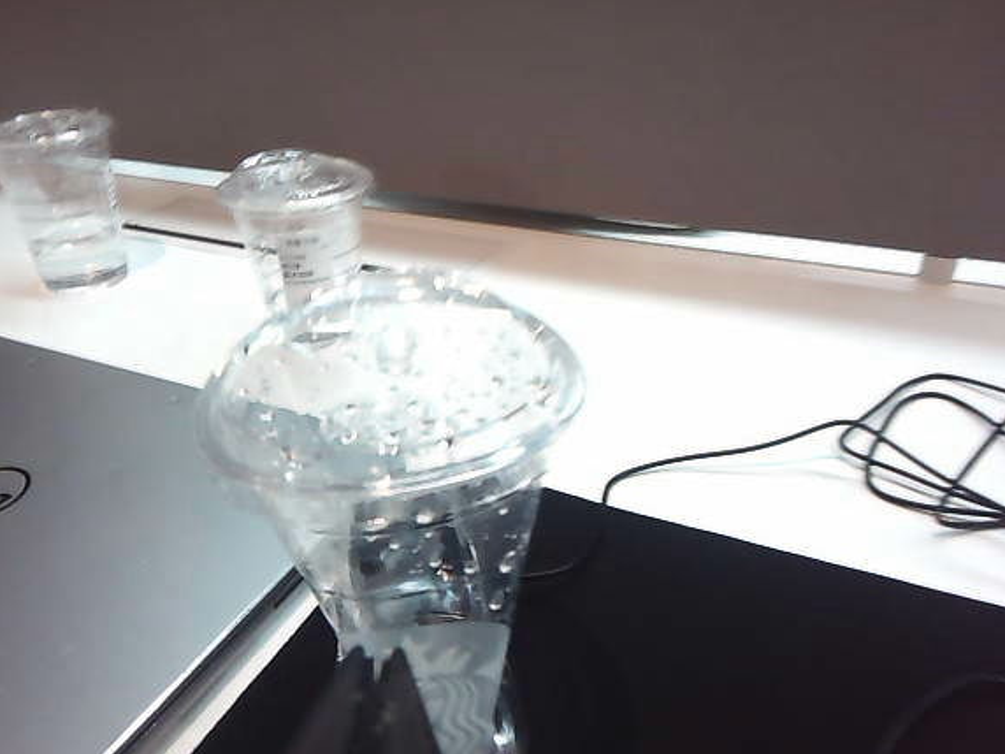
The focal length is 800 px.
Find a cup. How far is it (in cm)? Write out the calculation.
Position in the image: (50, 155)
Edges: (41, 111), (61, 291)
Apparent span = √((61 − 41)² + (291 − 111)²) = 181 px
Actual span ≈ 13.7 cm
Depth = focal length × actual span ÷ apparent span = 800 × 13.7 ÷ 181 = 60.6 cm
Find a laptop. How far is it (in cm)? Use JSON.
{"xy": [78, 566], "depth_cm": 32.6}
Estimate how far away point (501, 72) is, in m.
0.639
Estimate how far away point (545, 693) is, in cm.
27.8
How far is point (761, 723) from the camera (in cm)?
26.4
